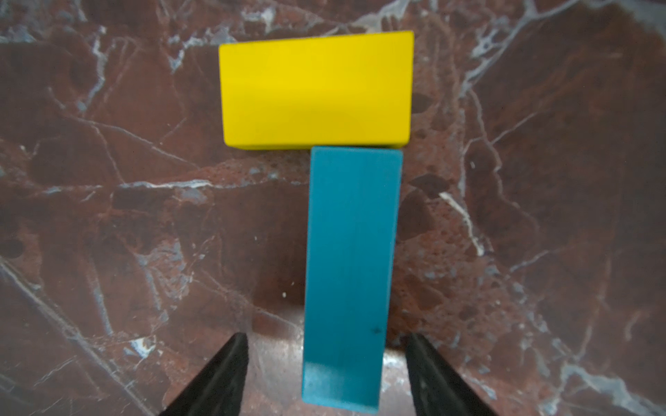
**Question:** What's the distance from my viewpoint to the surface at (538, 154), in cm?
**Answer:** 8.1 cm

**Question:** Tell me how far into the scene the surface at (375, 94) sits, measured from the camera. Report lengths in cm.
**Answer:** 7.0 cm

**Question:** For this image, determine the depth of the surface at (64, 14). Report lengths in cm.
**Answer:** 9.5 cm

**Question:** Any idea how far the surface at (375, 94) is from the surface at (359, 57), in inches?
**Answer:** 0.4 in

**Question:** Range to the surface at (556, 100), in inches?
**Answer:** 3.1 in

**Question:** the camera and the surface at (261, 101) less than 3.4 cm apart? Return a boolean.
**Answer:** false

